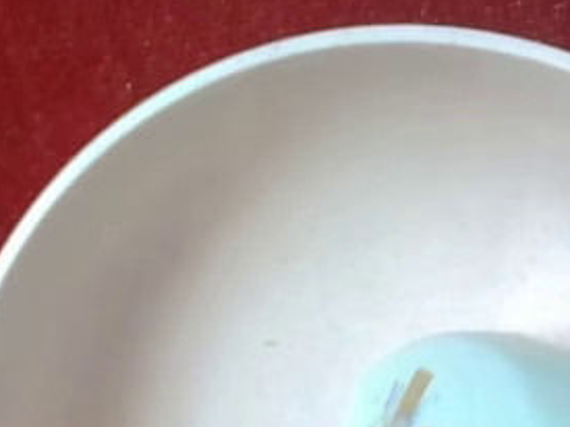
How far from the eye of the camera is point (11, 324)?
0.200 m

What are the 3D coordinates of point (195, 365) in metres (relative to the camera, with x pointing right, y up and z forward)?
(-0.017, -0.030, 0.245)

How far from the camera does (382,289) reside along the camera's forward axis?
0.249m

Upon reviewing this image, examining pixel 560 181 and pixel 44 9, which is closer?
pixel 560 181

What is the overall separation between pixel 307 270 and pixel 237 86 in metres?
0.056

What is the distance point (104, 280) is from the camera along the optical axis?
8.62 inches

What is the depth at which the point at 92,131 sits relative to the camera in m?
0.264

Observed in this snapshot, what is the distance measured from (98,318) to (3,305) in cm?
2.7

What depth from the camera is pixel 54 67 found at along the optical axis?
0.265 metres

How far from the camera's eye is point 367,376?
0.242 metres

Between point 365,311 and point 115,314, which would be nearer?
point 115,314

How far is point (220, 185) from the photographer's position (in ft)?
0.740

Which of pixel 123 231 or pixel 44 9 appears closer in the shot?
pixel 123 231

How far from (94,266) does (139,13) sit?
7.2cm

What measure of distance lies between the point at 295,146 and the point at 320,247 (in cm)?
2.9

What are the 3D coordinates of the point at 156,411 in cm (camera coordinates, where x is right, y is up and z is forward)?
(-2.5, -3.8, 24.1)

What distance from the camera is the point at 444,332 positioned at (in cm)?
24.7

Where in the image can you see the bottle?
[467,425]
